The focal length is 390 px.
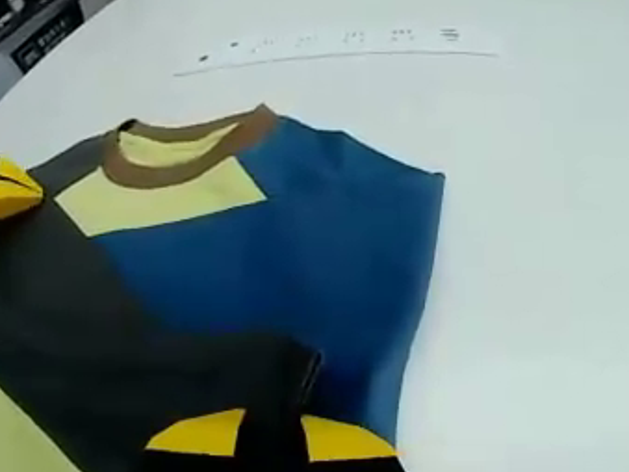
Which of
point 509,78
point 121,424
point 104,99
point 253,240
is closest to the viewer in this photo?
point 121,424

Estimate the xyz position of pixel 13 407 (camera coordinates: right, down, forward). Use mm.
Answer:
(-145, 88, 138)

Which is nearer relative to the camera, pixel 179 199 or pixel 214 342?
pixel 214 342

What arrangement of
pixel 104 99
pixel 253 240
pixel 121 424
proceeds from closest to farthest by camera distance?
pixel 121 424 < pixel 253 240 < pixel 104 99

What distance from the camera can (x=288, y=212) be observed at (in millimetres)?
180

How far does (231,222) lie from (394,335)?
0.095m

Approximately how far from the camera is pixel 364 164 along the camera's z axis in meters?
0.192

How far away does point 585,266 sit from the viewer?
15.1 centimetres

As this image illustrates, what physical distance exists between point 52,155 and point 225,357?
285mm

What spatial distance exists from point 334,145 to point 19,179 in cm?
23.8

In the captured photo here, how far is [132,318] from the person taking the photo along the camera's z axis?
0.159m

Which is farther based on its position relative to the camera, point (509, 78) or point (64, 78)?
point (64, 78)

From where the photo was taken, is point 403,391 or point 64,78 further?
point 64,78

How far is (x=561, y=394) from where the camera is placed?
4.75 inches

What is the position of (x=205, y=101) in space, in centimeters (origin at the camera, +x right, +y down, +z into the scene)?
(-8.7, -11.0, 29.6)

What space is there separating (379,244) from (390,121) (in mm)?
110

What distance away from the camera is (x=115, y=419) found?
12.8 cm

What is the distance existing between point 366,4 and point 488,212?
0.319m

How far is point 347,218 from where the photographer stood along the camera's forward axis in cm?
17.1

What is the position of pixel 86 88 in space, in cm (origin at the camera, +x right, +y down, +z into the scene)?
(-27.3, -18.3, 39.5)

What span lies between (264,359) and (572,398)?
121 millimetres

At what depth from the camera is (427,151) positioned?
214 millimetres

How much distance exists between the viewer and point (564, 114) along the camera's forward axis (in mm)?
218
